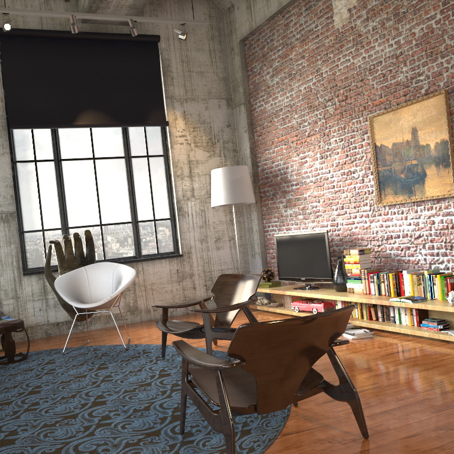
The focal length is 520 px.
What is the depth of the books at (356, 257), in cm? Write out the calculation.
Opposite edges: (345, 258), (370, 256)
Real size ≈ 30.5 cm
Size in pixels = √((370 − 345)² + (258 − 256)²) = 25 px
Distance from the camera = focal length × real size / size in pixels = 520 × 30.5 / 25 = 634.4 cm
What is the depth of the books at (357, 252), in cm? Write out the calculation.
Opposite edges: (343, 253), (370, 250)
Real size ≈ 33.2 cm
Size in pixels = √((370 − 343)² + (253 − 250)²) = 27 px
Distance from the camera = focal length × real size / size in pixels = 520 × 33.2 / 27 = 639.4 cm
